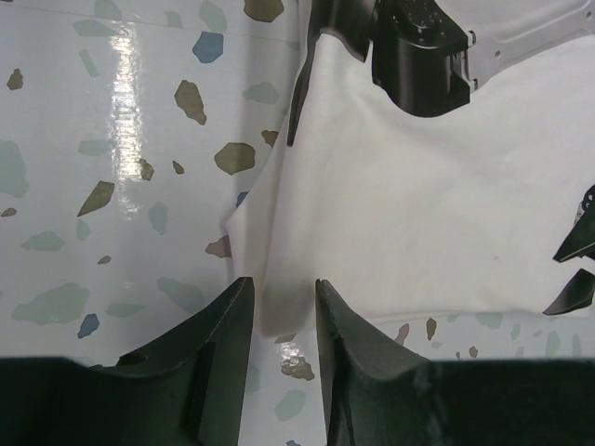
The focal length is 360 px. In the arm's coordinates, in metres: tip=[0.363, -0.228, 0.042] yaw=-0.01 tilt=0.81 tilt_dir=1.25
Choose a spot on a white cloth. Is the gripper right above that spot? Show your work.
White cloth: at (437, 216)
Where the gripper would land: (281, 284)
Gap right in the image ≈ 0.081 m
Gap up in the image ≈ 0.027 m
Image right, in the arm's axes = (cos(yaw), sin(yaw)) = (cos(-0.01), sin(-0.01)) = (1.000, -0.010)
Image up, in the arm's axes = (-sin(yaw), cos(yaw)) = (0.010, 1.000)
Move = gap right · image right + gap up · image up = 0.081 · (1.000, -0.010) + 0.027 · (0.010, 1.000) = (0.081, 0.026) m
Goal = tip + move = (0.363, -0.228) + (0.081, 0.026) = (0.444, -0.202) m
Distance to move = √(0.081² + 0.026²) = 0.085 m
Lined up (within 0.02 m)? 0.085 ≥ 0.02, so no
